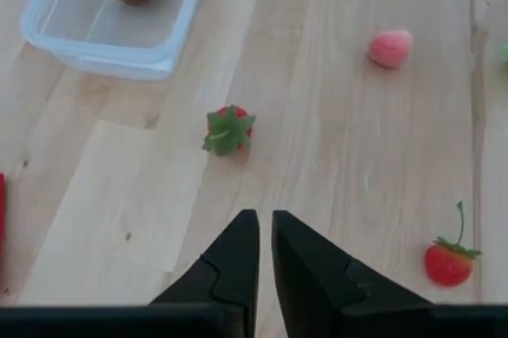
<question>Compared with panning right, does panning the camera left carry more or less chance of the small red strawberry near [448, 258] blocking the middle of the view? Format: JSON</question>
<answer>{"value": "less"}</answer>
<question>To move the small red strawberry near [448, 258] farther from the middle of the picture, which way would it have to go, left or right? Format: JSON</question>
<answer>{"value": "right"}</answer>
